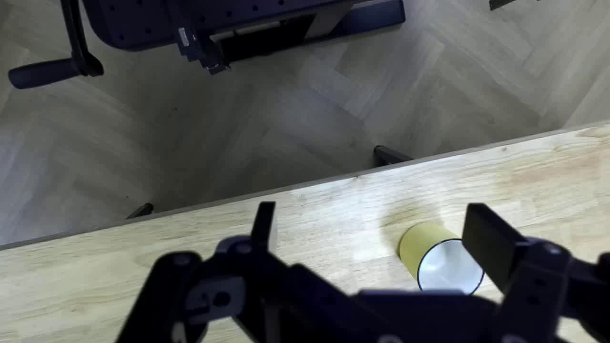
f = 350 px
How far would I have to move to get from the spot at (28, 51) to the spot at (384, 143) in a straight line?
Options: 4.0 ft | 6.6 ft
4.0 ft
What is the depth value of the spot at (453, 70)?
Options: 13.1 ft | 4.1 ft | 8.9 ft | 6.0 ft
4.1 ft
How much distance separates the camera from the spot at (384, 143)?
Options: 6.5 ft | 10.0 ft | 2.7 ft | 4.2 ft
4.2 ft
In the actual world, the spot at (61, 71) is how far from the spot at (398, 72)?
Options: 7.3 ft | 3.4 ft | 1.6 ft
3.4 ft
So how far away from us is the spot at (333, 143) in this picture?
Options: 4.1 ft | 1.9 ft
4.1 ft
Camera distance of the spot at (61, 71)?
Options: 1.5 ft | 0.9 ft
1.5 ft
Along the viewing direction, how far away is the spot at (398, 72)?
Options: 4.0 ft | 0.9 ft | 1.9 ft
4.0 ft
